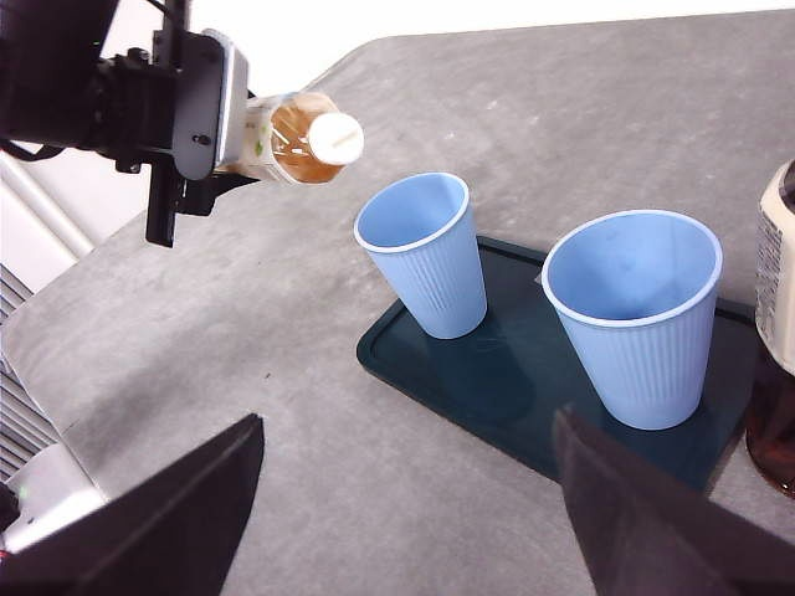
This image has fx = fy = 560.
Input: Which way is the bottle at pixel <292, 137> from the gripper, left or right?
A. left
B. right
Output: A
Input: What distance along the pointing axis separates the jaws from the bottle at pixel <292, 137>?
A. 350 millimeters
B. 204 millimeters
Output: B
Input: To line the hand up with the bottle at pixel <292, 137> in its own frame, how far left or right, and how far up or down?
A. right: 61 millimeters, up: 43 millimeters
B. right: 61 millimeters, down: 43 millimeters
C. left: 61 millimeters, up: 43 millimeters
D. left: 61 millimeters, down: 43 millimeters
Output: C
